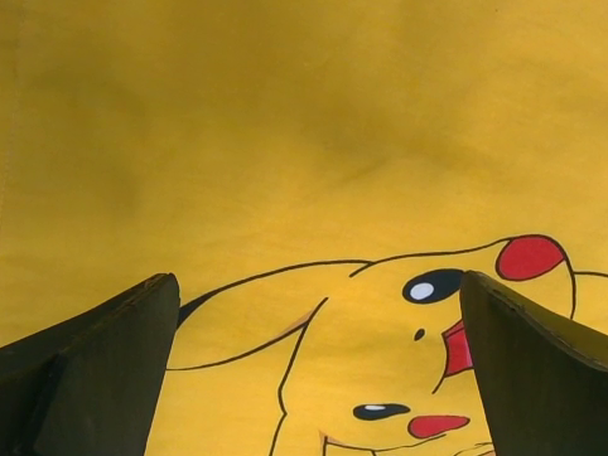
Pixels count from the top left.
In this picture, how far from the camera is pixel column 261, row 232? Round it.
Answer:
It's about 19 cm away.
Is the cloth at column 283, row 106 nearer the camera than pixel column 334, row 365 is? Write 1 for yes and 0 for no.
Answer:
1
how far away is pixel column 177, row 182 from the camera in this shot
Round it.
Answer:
Roughly 17 cm.
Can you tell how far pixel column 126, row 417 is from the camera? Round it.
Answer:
It's roughly 11 cm from the lens.
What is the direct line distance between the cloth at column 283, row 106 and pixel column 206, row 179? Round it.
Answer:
That's roughly 4 cm.
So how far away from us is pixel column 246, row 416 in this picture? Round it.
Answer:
Depth: 25 cm.
